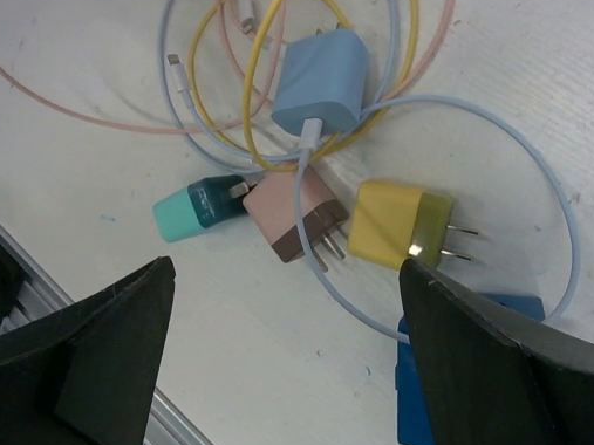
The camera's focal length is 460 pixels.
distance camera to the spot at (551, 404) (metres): 0.06
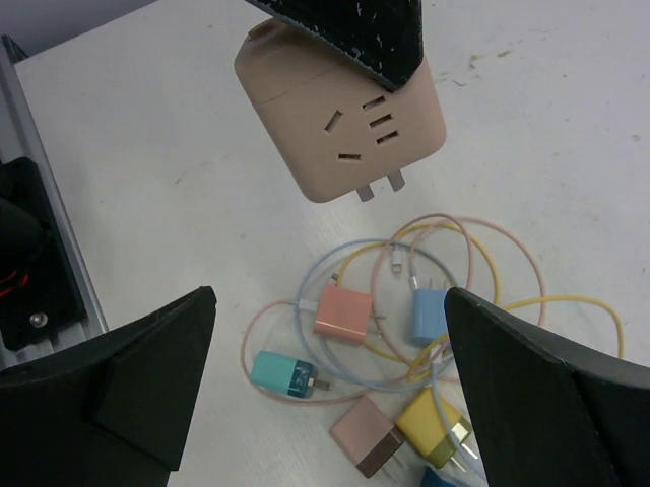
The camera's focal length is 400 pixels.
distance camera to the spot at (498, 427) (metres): 0.10
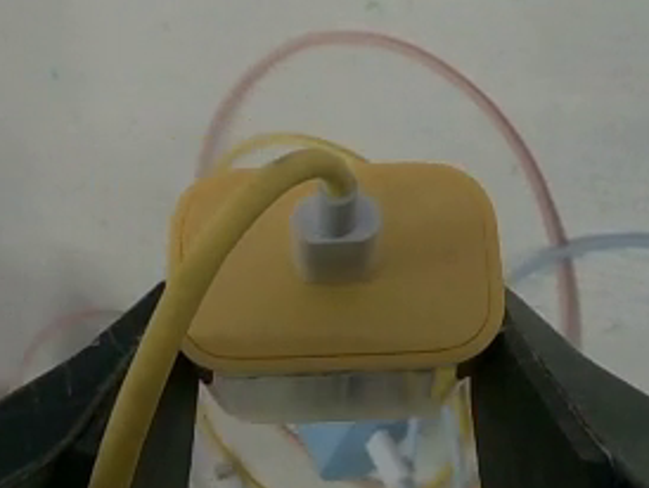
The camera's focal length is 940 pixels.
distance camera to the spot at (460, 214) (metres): 0.12
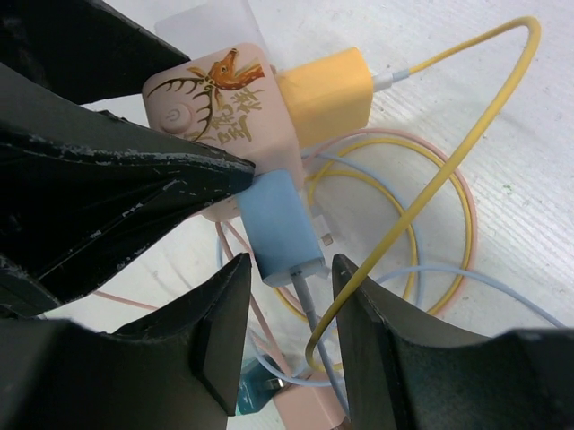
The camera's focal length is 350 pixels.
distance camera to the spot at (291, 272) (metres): 0.14
